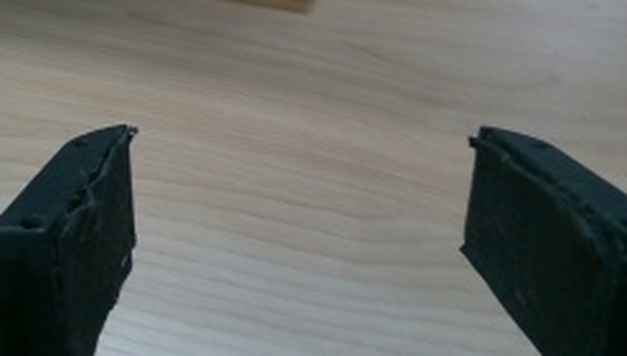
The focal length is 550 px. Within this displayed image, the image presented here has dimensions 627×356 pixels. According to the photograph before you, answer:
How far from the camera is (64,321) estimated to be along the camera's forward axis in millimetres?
68

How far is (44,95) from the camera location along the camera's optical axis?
9.55 inches

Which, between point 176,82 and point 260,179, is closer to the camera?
point 260,179

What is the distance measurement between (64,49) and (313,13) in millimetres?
129

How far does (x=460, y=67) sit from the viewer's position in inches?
10.43

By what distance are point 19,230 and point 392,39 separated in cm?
23.6

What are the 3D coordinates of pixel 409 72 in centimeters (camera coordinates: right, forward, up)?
(4.5, 26.1, 5.0)

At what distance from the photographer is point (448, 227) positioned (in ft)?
0.70

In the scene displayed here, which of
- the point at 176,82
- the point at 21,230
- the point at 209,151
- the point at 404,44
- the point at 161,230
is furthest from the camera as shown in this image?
the point at 404,44

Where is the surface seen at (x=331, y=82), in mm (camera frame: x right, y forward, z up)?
(8, 255, 44)

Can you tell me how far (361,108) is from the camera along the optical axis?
0.25 meters

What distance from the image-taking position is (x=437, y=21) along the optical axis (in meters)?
0.28

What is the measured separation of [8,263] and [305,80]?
202 millimetres

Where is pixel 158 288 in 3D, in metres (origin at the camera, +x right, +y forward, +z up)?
(-0.054, 0.191, -0.038)

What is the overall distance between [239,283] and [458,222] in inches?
3.31

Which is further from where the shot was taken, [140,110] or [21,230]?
[140,110]

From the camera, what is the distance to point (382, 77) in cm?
25.9

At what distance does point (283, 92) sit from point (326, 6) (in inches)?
2.68

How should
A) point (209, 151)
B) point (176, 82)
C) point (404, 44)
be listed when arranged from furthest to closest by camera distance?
point (404, 44), point (176, 82), point (209, 151)

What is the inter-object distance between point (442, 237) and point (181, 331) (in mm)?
99

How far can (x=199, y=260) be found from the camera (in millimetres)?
198

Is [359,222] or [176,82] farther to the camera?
[176,82]

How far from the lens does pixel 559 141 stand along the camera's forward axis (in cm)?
24.2
